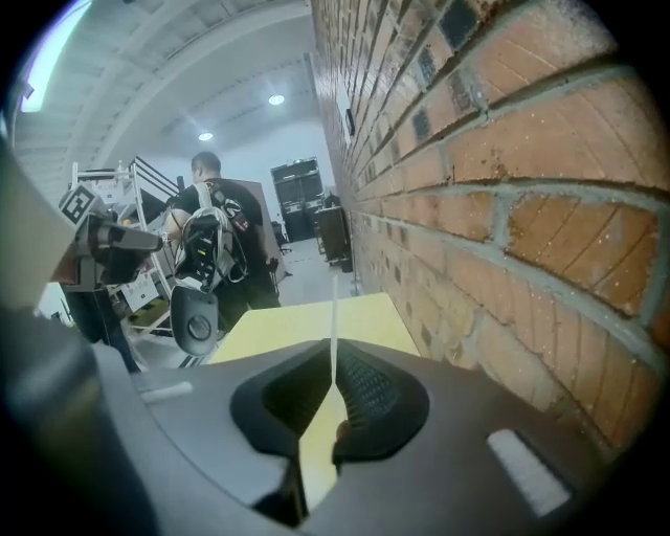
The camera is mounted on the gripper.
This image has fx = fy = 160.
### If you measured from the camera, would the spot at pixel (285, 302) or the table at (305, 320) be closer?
the table at (305, 320)

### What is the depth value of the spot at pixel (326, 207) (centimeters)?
346.5 centimeters

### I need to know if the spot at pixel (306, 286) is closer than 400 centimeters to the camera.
yes

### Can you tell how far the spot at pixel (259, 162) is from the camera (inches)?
174.8 inches

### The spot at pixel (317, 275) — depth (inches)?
106.2 inches

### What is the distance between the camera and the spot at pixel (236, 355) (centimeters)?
39.8 centimeters

